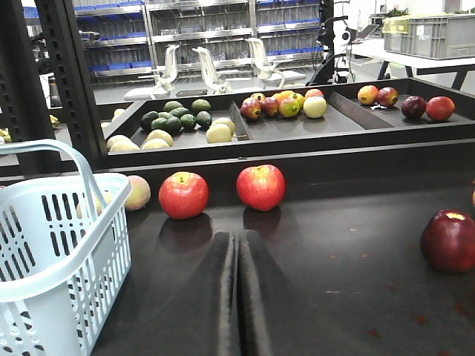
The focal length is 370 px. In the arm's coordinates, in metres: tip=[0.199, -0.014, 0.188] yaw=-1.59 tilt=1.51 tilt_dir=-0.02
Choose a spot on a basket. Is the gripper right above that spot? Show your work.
Basket: pixel (56, 287)
Going straight down, the gripper lands: below the picture
Error right in the picture ≈ -0.178 m
Error up in the picture ≈ 0.181 m
Picture right, in the arm's axes = (cos(yaw), sin(yaw)) = (cos(-1.59), sin(-1.59)) = (-0.019, -1.000)
Picture up, in the arm's axes = (-sin(yaw), cos(yaw)) = (1.000, -0.019)
Move = error right × picture right + error up × picture up = -0.178 × (-0.019, -1.000) + 0.181 × (1.000, -0.019) = (0.184, 0.175) m
Target = tip + move = (0.199, -0.014) + (0.184, 0.175) = (0.383, 0.161) m
Distance to move = √(0.184² + 0.175²) = 0.254 m
Lined up (within 0.02 m)? 0.254 ≥ 0.02, so no
